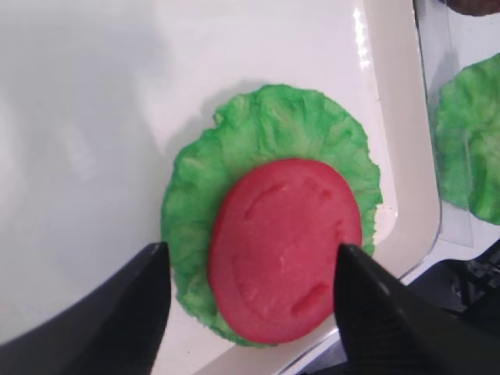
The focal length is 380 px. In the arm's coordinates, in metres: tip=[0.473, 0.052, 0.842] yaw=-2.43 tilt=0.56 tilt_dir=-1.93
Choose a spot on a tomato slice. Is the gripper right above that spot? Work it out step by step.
Tomato slice: at (285, 218)
Spot straight below the gripper: (219, 238)
Error right in the picture: about 0.027 m
Error up in the picture: about 0.006 m
Picture right, in the arm's axes = (cos(yaw), sin(yaw)) = (cos(-2.43), sin(-2.43)) = (-0.757, -0.653)
Picture up, in the arm's axes = (-sin(yaw), cos(yaw)) = (0.653, -0.757)
Move = error right * picture right + error up * picture up = 0.027 * (-0.757, -0.653) + 0.006 * (0.653, -0.757) = (-0.017, -0.022) m
New position = tip + move = (0.473, 0.052) + (-0.017, -0.022) = (0.456, 0.030) m
Distance to move = sqrt((-0.017)^2 + (-0.022)^2) = 0.028 m
Lined up (within 0.02 m)? 0.028 >= 0.02, so no
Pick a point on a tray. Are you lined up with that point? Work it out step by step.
Tray: at (339, 48)
Spot straight below the gripper: (219, 238)
Error right in the picture: about 0.085 m
Error up in the picture: about 0.081 m
Picture right, in the arm's axes = (cos(yaw), sin(yaw)) = (cos(-2.43), sin(-2.43)) = (-0.757, -0.653)
Picture up, in the arm's axes = (-sin(yaw), cos(yaw)) = (0.653, -0.757)
Move = error right * picture right + error up * picture up = 0.085 * (-0.757, -0.653) + 0.081 * (0.653, -0.757) = (-0.011, -0.117) m
New position = tip + move = (0.473, 0.052) + (-0.011, -0.117) = (0.462, -0.065) m
Distance to move = sqrt((-0.011)^2 + (-0.117)^2) = 0.118 m
Lined up (within 0.02 m)? 0.118 >= 0.02, so no
